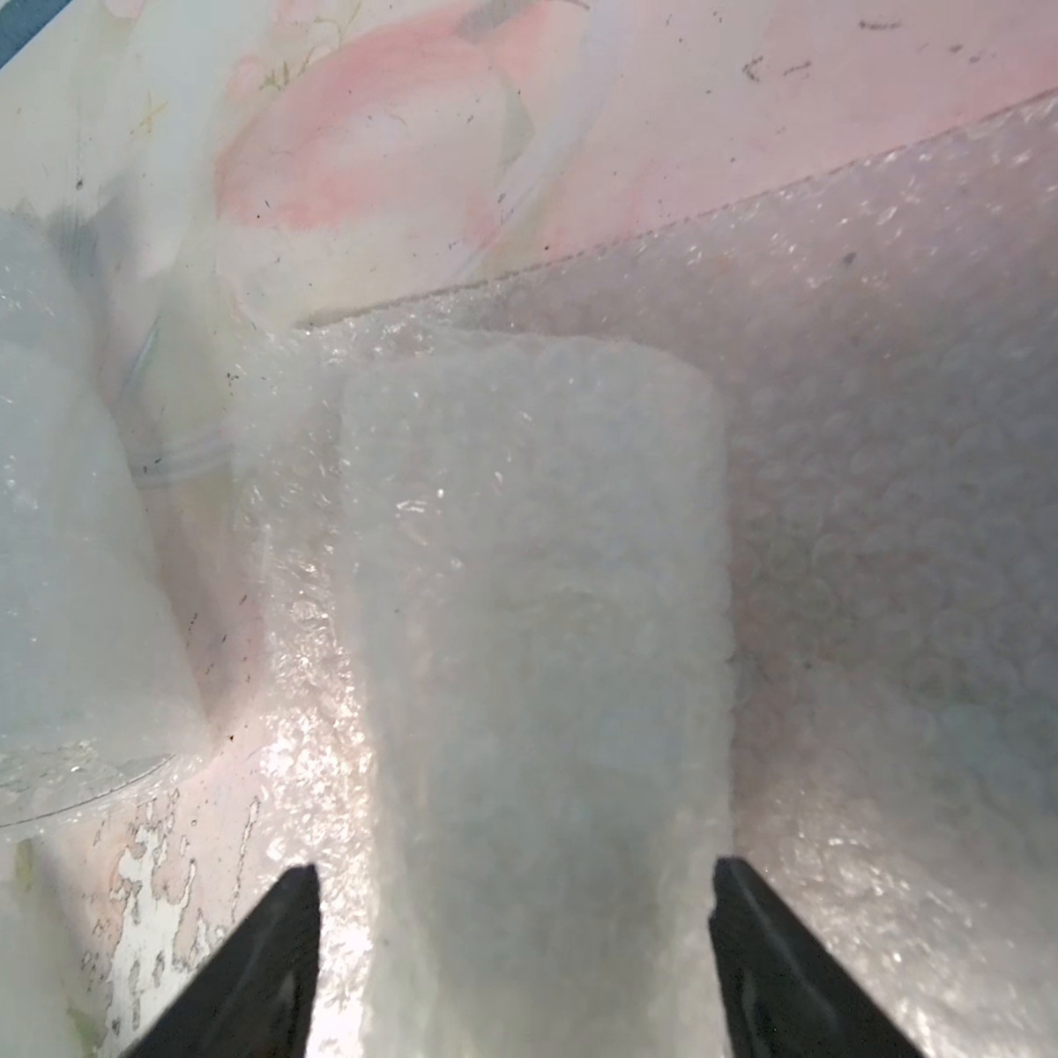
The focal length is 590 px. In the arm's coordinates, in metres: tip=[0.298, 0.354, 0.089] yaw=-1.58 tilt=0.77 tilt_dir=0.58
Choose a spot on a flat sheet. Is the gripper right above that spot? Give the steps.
Flat sheet: at (1022, 458)
Where the gripper would land: (634, 790)
Error right in the image ≈ 0.089 m
Error up in the image ≈ 0.075 m
Image right, in the arm's axes = (cos(yaw), sin(yaw)) = (cos(-1.58), sin(-1.58)) = (-0.009, -1.000)
Image up, in the arm's axes = (-sin(yaw), cos(yaw)) = (1.000, -0.009)
Move = error right · image right + error up · image up = 0.089 · (-0.009, -1.000) + 0.075 · (1.000, -0.009) = (0.074, -0.090) m
New position = tip + move = (0.298, 0.354) + (0.074, -0.090) = (0.372, 0.264) m
Distance to move = √(0.074² + (-0.090)²) = 0.117 m
Lined up (within 0.02 m)? 0.117 ≥ 0.02, so no
